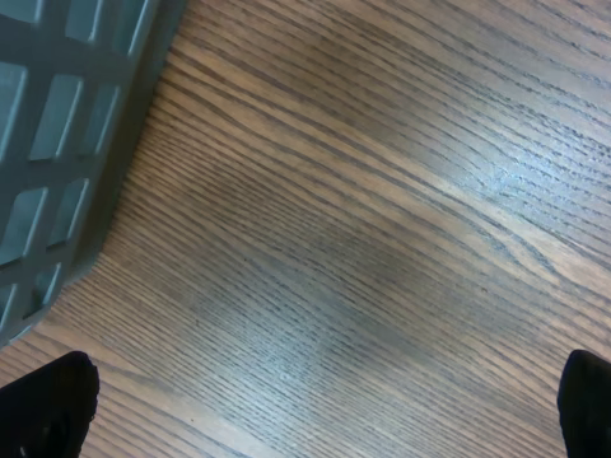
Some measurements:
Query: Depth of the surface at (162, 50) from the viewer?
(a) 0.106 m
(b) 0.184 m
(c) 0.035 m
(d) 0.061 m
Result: b
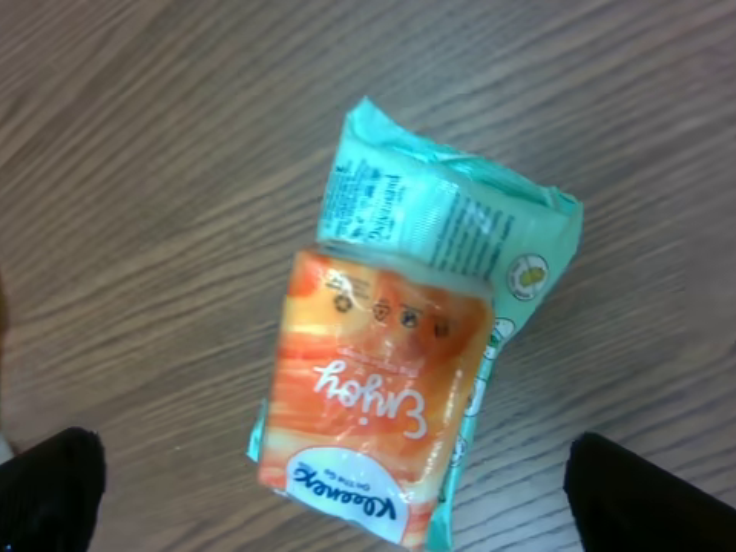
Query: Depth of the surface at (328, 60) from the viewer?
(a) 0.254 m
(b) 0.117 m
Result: a
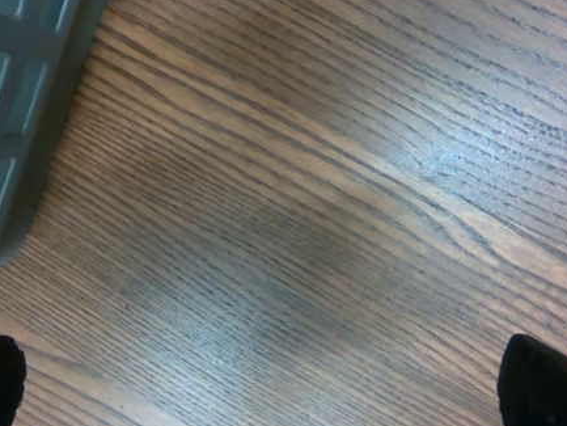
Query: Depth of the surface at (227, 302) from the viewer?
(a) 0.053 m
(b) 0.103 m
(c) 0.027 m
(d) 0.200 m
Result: d
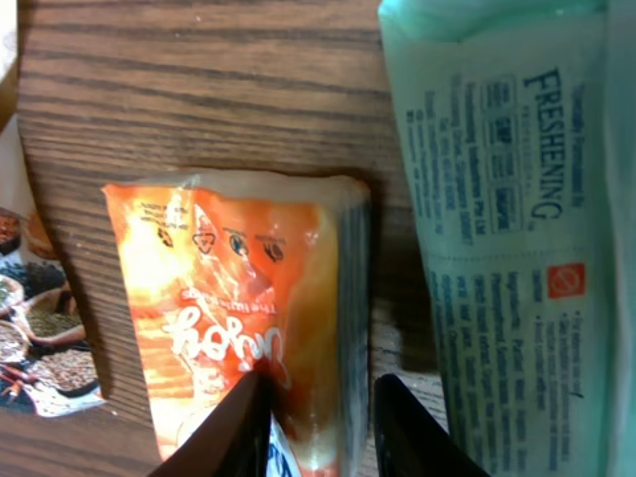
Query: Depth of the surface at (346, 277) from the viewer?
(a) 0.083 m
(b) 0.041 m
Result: a
